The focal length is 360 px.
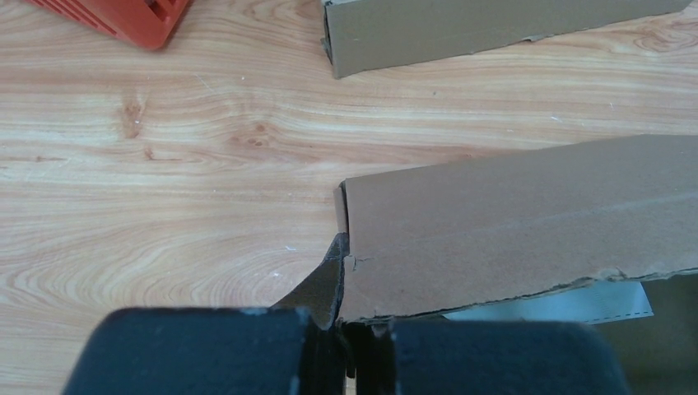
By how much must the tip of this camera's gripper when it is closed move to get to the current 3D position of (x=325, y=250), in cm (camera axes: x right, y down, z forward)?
(-1.8, 1.4, 7.8)

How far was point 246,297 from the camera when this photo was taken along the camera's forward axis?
0.731ft

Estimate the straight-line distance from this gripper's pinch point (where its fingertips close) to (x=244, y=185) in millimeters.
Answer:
117

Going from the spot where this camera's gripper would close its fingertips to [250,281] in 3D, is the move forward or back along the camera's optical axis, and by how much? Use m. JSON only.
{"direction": "forward", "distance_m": 0.075}

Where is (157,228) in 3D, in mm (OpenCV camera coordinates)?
(-130, 18, 232)

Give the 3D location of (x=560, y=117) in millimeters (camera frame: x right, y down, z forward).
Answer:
(141, -58, 243)

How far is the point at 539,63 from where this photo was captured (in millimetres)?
251

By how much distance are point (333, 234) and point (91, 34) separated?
234 mm

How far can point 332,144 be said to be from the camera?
0.24 meters

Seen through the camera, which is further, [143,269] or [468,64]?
[468,64]

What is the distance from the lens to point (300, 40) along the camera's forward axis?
0.842 feet

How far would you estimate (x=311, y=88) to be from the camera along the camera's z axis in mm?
249

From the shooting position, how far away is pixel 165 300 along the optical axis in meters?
0.22

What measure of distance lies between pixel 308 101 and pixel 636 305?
0.22 meters

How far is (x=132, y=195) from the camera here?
236mm

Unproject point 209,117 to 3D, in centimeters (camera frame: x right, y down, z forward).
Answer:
(-10.1, -5.8, 24.6)

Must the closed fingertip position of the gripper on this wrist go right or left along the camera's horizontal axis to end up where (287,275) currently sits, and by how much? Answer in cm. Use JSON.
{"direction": "left", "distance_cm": 4.1}

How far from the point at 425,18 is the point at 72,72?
25.1 centimetres

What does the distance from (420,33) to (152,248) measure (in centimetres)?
22.1

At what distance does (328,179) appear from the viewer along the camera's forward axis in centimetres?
23.7

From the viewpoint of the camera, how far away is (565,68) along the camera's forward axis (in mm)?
250

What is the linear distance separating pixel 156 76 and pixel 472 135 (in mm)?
226

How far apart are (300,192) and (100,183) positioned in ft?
0.45

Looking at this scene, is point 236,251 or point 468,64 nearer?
point 236,251
